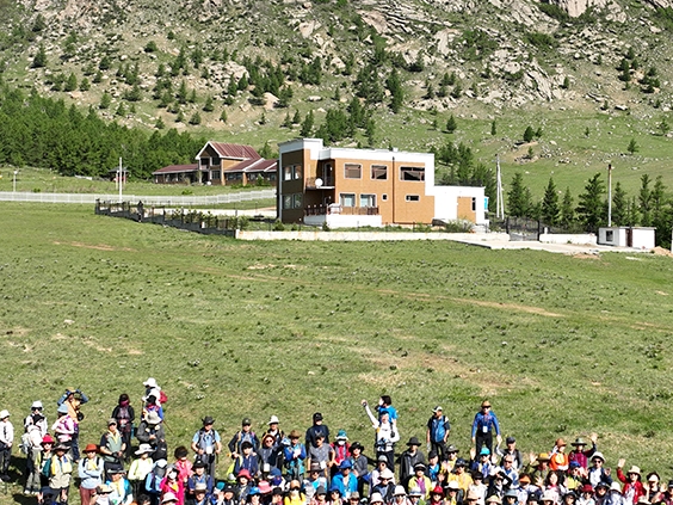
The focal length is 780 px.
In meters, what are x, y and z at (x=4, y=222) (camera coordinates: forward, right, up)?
(80.35, -30.42, 2.90)

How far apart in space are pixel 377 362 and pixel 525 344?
308 inches

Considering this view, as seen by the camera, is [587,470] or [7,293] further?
[7,293]

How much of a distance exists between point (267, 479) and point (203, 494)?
4.97 ft

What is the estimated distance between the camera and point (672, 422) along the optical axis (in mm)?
26170

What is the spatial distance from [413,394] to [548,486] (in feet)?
35.1

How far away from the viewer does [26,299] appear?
4250 centimetres

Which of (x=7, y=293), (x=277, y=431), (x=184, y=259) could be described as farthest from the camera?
(x=184, y=259)

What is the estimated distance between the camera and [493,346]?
35446mm

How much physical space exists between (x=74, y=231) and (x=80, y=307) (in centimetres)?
3679

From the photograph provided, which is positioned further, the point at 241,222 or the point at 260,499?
the point at 241,222

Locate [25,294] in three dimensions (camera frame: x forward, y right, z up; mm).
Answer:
(43729, -15492, -2089)

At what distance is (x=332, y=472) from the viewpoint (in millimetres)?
19675

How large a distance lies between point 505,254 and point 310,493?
50461 millimetres

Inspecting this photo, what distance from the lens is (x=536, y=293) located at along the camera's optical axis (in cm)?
4881

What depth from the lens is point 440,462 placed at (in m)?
20.0

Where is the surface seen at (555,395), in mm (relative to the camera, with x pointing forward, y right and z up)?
(28688, 8256, -5443)

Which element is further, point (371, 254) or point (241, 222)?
point (241, 222)

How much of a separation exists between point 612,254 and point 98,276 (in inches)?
1709

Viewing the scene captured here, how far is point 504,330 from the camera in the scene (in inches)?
1526

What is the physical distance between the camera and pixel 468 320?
40937mm

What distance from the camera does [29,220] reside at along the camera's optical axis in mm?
84262

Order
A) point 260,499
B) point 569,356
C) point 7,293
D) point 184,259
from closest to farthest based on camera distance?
point 260,499, point 569,356, point 7,293, point 184,259
